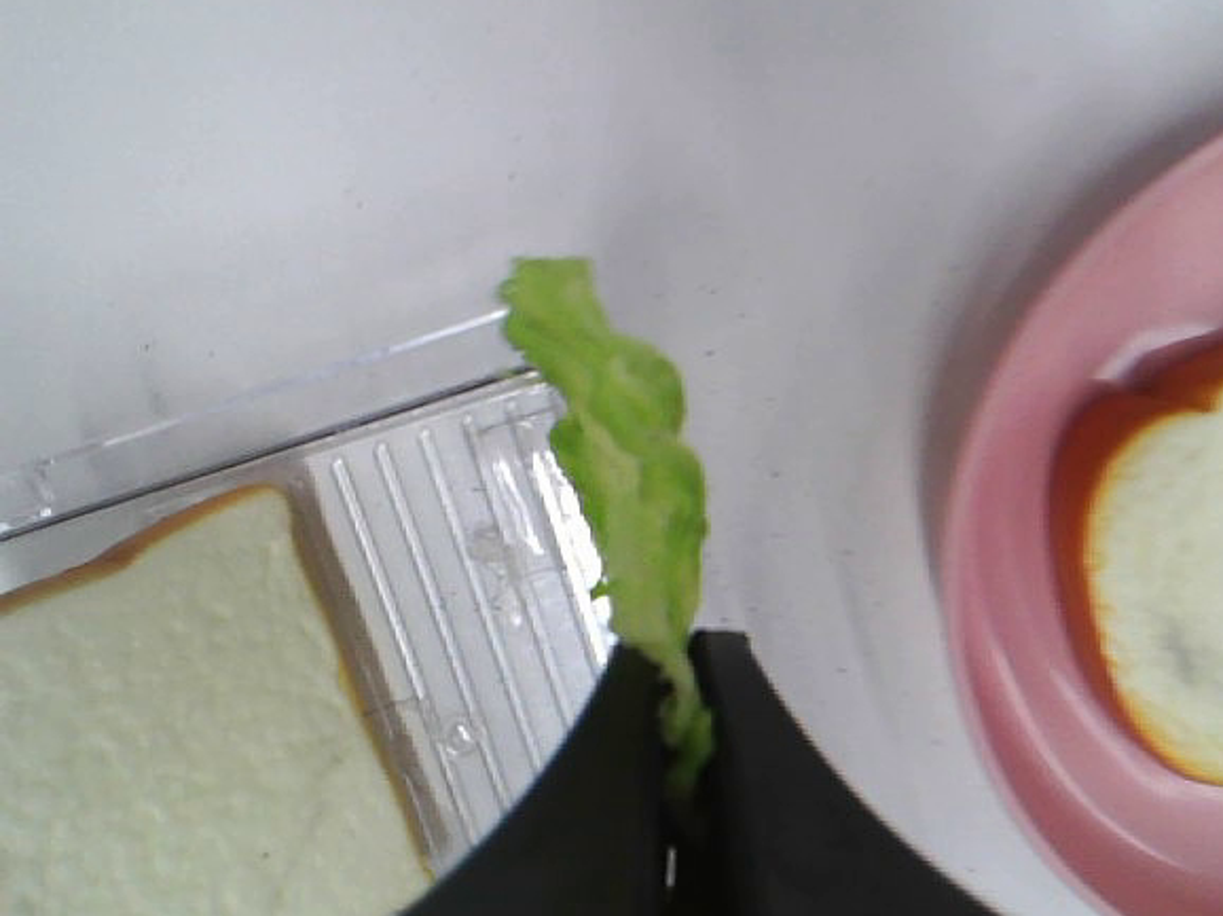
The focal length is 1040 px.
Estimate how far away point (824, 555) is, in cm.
25.7
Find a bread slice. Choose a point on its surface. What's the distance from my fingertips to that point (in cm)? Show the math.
Where the fingertips would meet: at (672, 708), depth: about 12.1 cm
Bread slice: at (1207, 474), depth: about 22.3 cm
Ahead = object depth - fingertip depth = 22.3 - 12.1 = 10.2 cm
Right of the fingertips: about 11.3 cm
Down from the fingertips: about -2.3 cm
Distance = sqrt(ahead^2 + right^2 + down^2) = sqrt(10.2^2 + 11.3^2 + (-2.3)^2) = 15.4 cm
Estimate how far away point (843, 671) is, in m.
0.262
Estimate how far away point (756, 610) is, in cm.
25.9
